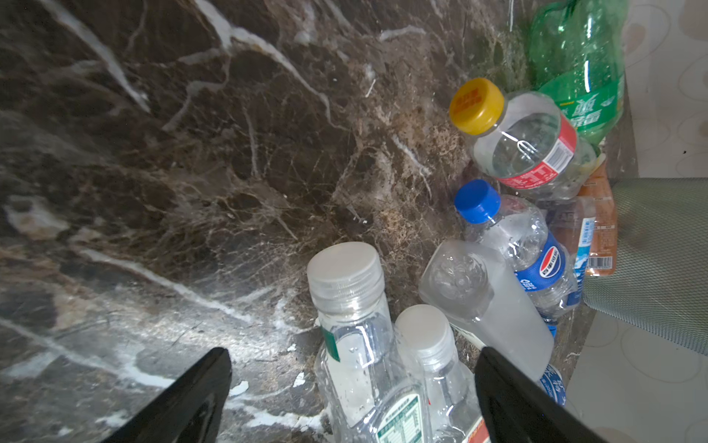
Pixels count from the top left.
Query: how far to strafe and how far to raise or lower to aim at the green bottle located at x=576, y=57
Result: right by 18.8 cm, up by 10.9 cm
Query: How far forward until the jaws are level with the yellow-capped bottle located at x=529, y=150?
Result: 11.3 cm
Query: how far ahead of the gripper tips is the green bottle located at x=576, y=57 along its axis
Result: 17.4 cm
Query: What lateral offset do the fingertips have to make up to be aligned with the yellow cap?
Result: right by 8.1 cm
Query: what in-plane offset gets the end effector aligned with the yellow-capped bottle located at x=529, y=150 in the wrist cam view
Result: right by 12.8 cm, up by 5.2 cm
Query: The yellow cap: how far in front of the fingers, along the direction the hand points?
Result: 10.7 cm
